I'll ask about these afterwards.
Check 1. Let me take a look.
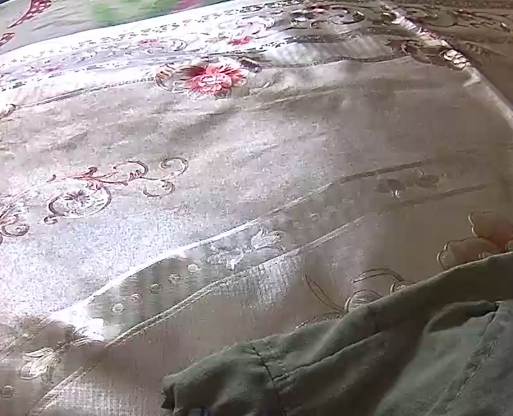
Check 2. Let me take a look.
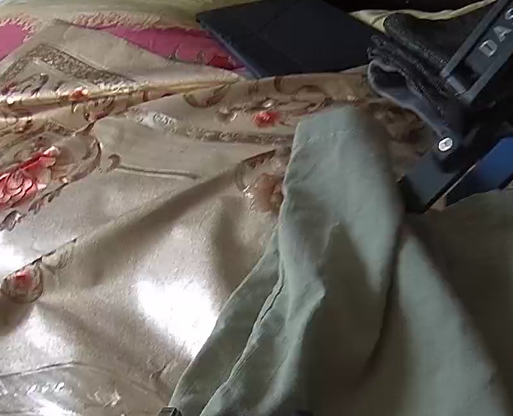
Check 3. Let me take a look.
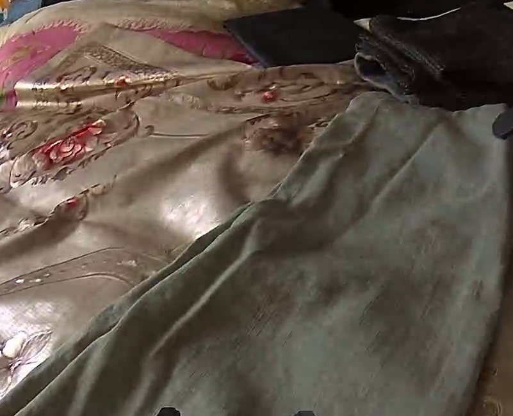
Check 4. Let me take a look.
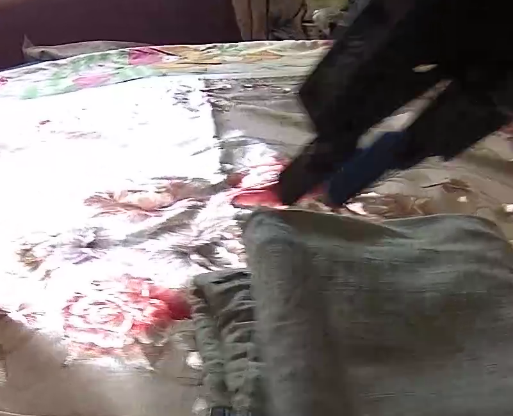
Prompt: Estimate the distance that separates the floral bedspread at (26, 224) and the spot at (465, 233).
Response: 12.7in

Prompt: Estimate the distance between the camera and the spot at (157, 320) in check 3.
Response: 8.4in

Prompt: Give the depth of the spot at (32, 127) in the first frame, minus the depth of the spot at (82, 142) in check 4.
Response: -8.0in

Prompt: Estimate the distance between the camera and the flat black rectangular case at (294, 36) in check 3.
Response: 23.1in

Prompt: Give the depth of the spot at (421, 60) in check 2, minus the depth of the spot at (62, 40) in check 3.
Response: -15.7in

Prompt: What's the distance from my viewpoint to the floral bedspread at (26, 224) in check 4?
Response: 13.8in

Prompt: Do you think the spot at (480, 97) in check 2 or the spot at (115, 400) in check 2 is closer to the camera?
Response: the spot at (480, 97) in check 2

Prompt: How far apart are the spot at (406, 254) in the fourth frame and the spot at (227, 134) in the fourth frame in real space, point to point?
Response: 12.7in

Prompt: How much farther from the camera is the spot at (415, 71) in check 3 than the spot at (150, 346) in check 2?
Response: 5.8in

